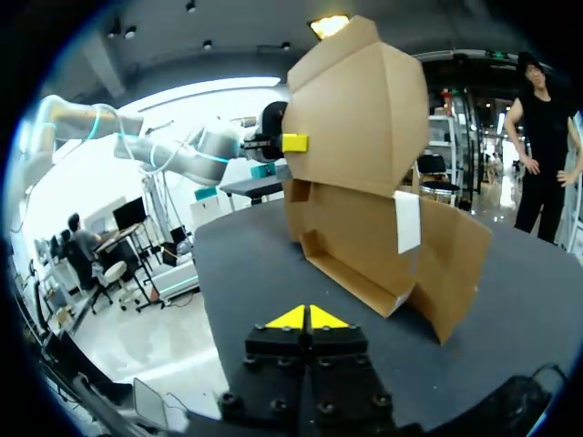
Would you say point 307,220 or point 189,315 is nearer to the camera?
point 307,220

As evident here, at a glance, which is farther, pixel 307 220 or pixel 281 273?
pixel 307 220

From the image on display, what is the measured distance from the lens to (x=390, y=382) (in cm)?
12.0

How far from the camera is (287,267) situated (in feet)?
1.087

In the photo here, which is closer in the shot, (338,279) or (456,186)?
(338,279)

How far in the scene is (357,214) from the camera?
0.241m

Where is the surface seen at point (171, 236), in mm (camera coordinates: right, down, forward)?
(-1358, 24, 1601)

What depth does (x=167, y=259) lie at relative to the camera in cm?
134.1

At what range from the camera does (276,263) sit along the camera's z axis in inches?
13.64

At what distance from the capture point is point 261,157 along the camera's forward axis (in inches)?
13.22

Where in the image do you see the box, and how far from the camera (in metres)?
[364,209], 0.226 metres

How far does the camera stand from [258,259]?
0.374 m

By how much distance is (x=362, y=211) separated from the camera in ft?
0.760

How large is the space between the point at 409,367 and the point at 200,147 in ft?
1.920

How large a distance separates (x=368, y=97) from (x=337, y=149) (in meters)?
0.068

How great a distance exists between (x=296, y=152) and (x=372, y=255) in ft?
0.588

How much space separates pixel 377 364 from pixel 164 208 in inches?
77.28

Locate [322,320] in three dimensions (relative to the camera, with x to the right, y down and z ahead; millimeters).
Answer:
(9, 45, 92)

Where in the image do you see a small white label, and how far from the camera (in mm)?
(407, 221), 145 mm
